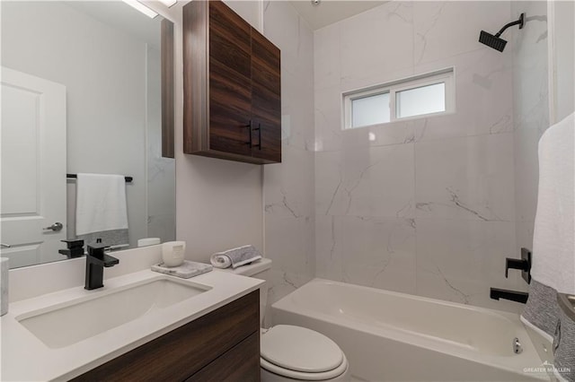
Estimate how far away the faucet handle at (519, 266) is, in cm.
136.3
